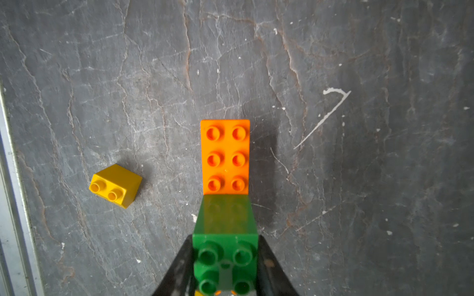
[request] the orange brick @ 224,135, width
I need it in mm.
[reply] Approximately 31mm.
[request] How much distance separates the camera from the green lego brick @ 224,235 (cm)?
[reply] Maybe 7.8cm.
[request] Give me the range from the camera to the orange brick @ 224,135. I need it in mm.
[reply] 107mm.
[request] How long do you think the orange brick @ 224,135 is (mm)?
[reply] Approximately 46mm.
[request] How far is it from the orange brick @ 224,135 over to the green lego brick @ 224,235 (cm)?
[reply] About 5.4cm.
